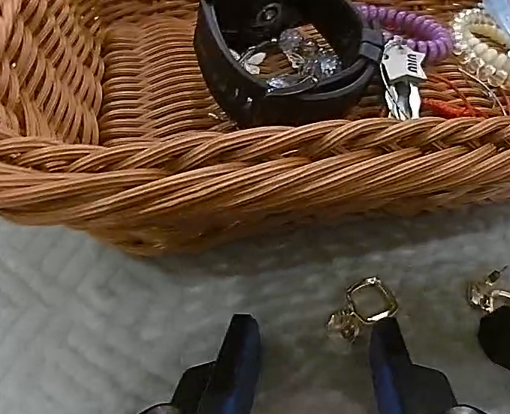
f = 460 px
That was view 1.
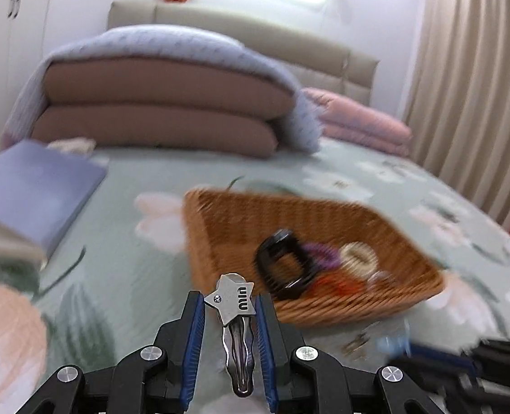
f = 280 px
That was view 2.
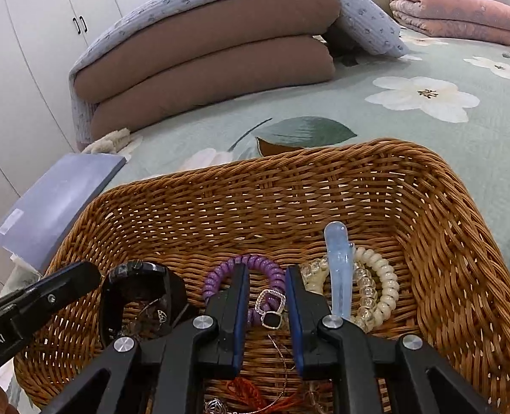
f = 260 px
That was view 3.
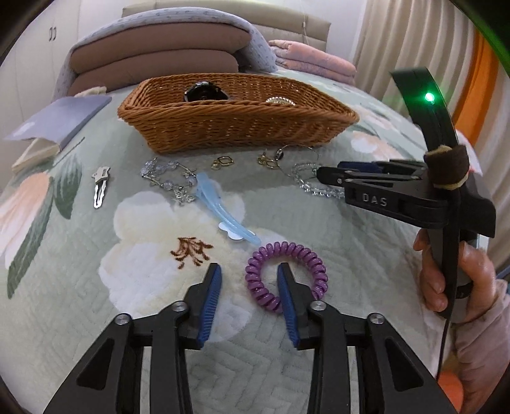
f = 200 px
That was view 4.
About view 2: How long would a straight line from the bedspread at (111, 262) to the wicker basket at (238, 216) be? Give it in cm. The estimated distance from the wicker basket at (238, 216) to the bedspread at (111, 262) is 15.7 centimetres.
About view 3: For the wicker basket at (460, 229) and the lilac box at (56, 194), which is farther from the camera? Between the wicker basket at (460, 229) and the lilac box at (56, 194), the object deeper in the scene is the lilac box.
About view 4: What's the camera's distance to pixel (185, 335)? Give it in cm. The distance from the camera to pixel (185, 335) is 6.4 centimetres.
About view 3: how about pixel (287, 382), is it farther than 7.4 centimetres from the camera Yes.
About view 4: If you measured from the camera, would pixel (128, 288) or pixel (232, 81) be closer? Of pixel (128, 288) and pixel (232, 81), the one in front from the camera's view is pixel (128, 288).
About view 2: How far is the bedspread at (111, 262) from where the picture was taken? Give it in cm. The distance from the camera to the bedspread at (111, 262) is 26.8 centimetres.
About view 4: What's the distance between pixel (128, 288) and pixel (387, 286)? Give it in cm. As the crow flies, pixel (128, 288) to pixel (387, 286) is 19.6 centimetres.
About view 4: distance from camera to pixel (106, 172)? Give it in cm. The depth of pixel (106, 172) is 15.9 centimetres.
